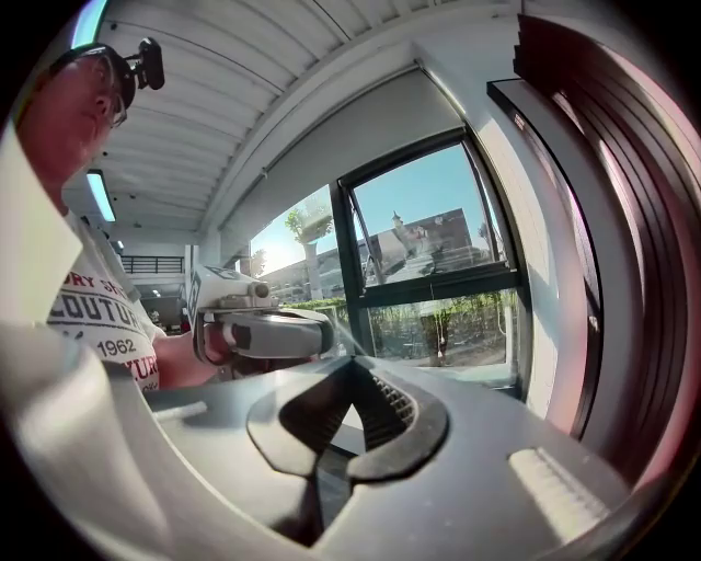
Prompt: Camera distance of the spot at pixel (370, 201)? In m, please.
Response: The camera is 0.99 m from the spot at pixel (370, 201).

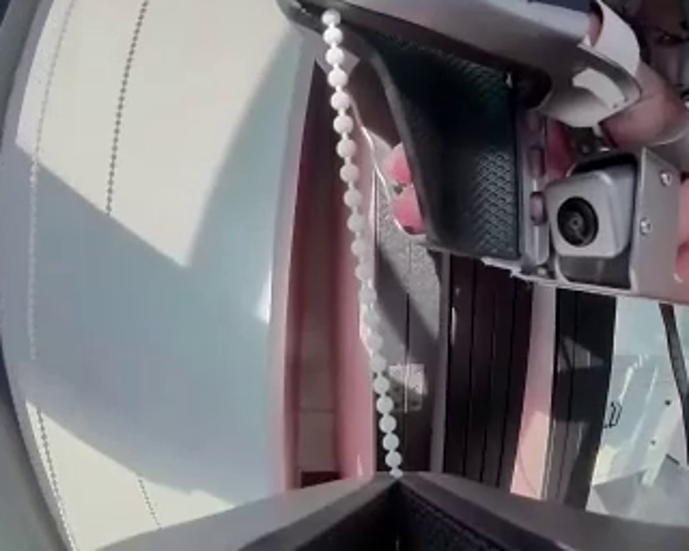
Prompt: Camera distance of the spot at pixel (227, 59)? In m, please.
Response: The camera is 0.21 m from the spot at pixel (227, 59).

